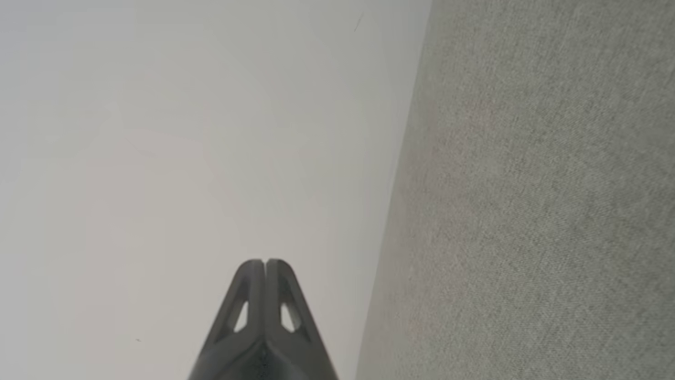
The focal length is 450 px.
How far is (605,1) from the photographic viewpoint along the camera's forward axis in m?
0.172

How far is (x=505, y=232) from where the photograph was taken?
231 mm

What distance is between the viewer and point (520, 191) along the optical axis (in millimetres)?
220

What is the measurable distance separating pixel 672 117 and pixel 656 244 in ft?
0.127

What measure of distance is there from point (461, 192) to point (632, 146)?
0.385 ft

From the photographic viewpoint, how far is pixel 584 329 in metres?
0.182

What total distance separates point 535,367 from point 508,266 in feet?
0.147

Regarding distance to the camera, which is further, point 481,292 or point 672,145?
point 481,292

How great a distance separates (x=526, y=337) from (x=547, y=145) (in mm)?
85

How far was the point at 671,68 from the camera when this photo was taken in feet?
0.488

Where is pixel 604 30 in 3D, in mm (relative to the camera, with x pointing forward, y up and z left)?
(173, 56, -92)

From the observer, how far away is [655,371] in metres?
0.155

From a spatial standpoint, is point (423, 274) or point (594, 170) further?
point (423, 274)

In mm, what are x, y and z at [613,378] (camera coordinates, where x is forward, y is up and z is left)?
(170, -65, -94)

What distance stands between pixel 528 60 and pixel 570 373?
0.429 feet

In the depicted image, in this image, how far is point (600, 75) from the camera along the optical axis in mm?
175

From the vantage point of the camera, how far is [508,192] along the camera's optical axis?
230mm

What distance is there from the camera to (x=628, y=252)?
0.537ft

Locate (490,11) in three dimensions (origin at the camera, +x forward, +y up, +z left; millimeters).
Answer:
(247, 92, -77)

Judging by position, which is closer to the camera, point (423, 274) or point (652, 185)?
point (652, 185)

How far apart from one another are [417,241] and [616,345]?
7.46 inches
